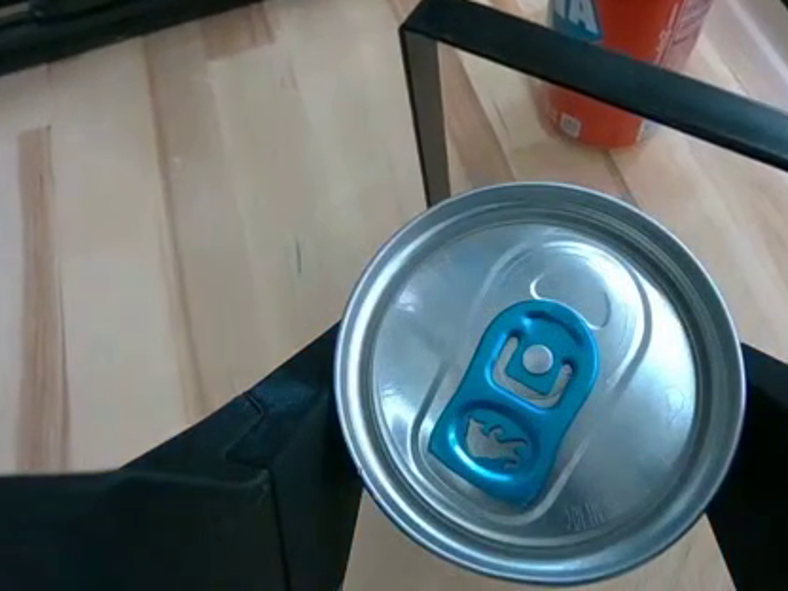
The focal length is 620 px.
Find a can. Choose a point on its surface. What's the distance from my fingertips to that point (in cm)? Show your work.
Where the fingertips would meet: at (536, 354), depth ≈ 10.9 cm
Can: at (540, 366), depth ≈ 8.0 cm
Ahead = object depth − fingertip depth = 8.0 − 10.9 = -2.9 cm
Right of the fingertips ≈ -0.2 cm
Down from the fingertips ≈ -0.3 cm
Distance = √(ahead² + right² + down²) = √((-2.9)² + (-0.2)² + (-0.3)²) = 2.9 cm
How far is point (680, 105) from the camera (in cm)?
10.3
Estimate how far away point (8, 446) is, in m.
0.26
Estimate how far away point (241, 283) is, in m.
0.29
